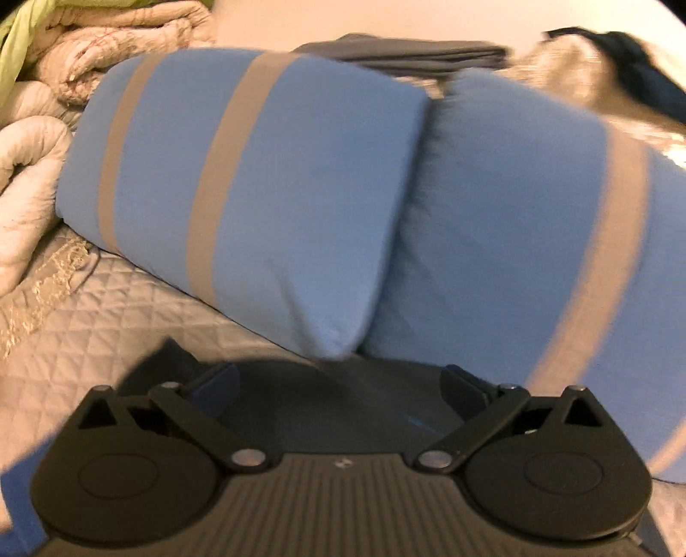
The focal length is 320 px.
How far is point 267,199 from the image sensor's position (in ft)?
0.884

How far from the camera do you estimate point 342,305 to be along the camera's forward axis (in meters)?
0.281

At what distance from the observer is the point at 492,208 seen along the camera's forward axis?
0.220 meters

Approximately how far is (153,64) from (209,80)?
0.405 ft

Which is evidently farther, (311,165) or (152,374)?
(311,165)

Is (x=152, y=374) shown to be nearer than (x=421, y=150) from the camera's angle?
Yes

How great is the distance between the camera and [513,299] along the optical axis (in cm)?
22.4

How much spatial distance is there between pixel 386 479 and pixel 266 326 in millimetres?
266

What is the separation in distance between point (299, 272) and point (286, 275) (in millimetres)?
13

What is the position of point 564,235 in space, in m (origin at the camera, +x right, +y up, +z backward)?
(0.168, 0.041, -0.199)

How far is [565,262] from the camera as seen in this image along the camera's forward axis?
0.201m

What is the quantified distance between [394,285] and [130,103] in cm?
38.6

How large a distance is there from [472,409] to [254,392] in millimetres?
182

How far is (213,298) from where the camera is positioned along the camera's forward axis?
0.320 metres

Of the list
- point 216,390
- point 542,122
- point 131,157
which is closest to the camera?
point 216,390

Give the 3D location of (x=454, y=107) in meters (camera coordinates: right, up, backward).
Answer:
(0.093, 0.153, -0.224)

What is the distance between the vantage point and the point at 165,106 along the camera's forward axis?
27.3 cm

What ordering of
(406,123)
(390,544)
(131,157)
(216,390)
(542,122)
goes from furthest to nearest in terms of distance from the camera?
(131,157) → (406,123) → (542,122) → (216,390) → (390,544)

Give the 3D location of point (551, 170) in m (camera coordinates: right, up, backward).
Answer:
(0.160, 0.093, -0.196)

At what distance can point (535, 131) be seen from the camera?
7.80 inches

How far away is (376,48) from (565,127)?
9.69 inches

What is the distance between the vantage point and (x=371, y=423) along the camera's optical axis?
0.221m
